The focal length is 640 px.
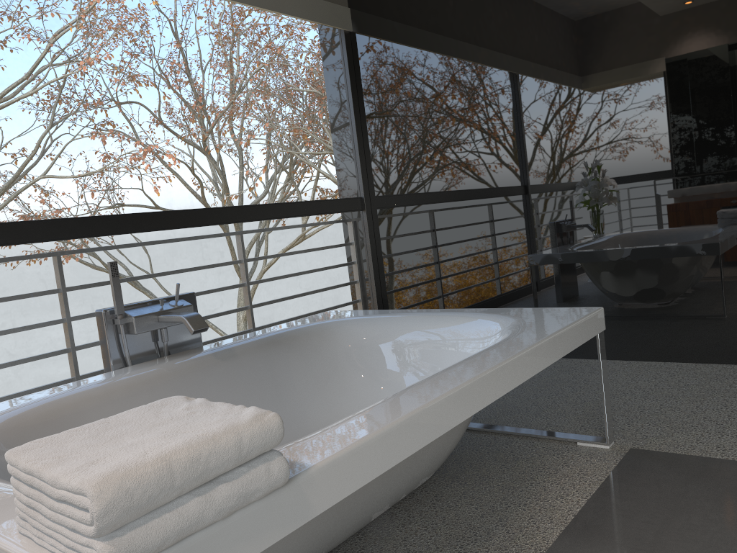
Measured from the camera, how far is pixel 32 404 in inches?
73.5

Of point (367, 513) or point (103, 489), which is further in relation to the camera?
point (367, 513)

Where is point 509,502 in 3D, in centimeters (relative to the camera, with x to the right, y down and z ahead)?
(44, 72, 197)

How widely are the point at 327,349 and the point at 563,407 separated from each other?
1.06 m

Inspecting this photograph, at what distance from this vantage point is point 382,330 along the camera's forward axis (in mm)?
2690

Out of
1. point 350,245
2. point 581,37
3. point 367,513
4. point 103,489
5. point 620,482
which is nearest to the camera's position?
point 103,489

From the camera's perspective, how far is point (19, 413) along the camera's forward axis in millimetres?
1805

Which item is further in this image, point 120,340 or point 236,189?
point 236,189

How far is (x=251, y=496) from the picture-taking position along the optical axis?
37.7 inches

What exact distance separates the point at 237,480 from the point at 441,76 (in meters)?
3.37

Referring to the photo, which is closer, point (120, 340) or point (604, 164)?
point (120, 340)

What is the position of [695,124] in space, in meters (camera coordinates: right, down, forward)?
(1.58, -0.70, 3.09)

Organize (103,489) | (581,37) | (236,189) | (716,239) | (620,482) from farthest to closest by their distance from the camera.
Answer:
(236,189), (581,37), (716,239), (620,482), (103,489)

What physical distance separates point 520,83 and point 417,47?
0.74 m

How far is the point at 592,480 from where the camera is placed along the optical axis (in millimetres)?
2051

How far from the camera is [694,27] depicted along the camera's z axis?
304cm

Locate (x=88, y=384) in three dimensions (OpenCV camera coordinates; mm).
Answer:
(-891, 365, 2034)

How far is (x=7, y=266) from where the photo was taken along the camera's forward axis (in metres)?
3.85

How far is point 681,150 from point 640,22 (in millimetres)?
671

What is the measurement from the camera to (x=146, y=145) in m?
15.7

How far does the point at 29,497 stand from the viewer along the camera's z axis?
36.3 inches

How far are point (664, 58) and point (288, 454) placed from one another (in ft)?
9.46

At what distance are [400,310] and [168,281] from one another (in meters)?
2.35
